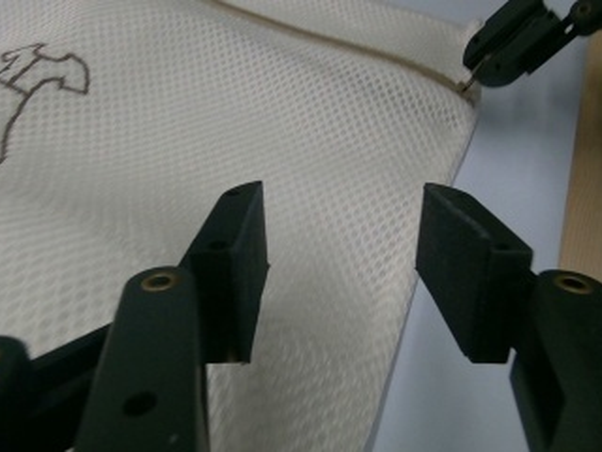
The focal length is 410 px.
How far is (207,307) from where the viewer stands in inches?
3.18

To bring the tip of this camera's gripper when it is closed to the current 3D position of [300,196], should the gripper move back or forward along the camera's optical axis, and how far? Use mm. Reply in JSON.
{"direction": "forward", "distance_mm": 57}

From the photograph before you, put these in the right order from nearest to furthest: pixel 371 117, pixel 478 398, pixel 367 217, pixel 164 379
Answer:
pixel 164 379
pixel 478 398
pixel 367 217
pixel 371 117

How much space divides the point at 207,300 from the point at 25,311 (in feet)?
0.23

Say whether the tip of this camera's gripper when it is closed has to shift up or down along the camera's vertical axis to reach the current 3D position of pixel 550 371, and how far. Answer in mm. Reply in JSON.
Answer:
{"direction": "down", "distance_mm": 21}

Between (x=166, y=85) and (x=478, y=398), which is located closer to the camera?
(x=478, y=398)

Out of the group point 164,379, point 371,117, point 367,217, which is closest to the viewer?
point 164,379

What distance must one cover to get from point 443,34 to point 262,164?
0.15m

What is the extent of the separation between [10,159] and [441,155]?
178 millimetres

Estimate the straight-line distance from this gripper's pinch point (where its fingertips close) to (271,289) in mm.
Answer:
41

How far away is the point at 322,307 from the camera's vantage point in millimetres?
135

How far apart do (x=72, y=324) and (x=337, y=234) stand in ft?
0.31

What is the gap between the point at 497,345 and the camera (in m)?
0.08

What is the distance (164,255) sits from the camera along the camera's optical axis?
125mm

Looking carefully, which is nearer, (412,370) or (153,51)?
(412,370)

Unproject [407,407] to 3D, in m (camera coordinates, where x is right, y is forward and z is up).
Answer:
(0.035, 0.134, -0.061)

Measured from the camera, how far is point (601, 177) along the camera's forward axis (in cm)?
22.1

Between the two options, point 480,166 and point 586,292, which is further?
point 480,166

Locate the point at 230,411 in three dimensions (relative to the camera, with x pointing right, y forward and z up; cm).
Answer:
(-1.9, 10.9, -4.9)

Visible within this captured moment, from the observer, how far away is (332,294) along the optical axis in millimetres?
140

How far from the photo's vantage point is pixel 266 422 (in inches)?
4.35

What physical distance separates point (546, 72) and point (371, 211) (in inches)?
6.41

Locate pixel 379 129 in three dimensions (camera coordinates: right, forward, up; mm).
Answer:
(37, 192, 46)

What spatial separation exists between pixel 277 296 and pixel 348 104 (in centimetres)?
10.8

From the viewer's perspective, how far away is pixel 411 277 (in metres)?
0.15

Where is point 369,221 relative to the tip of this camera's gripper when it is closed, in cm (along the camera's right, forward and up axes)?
(1.4, 5.3, 0.4)

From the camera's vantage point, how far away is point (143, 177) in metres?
0.16
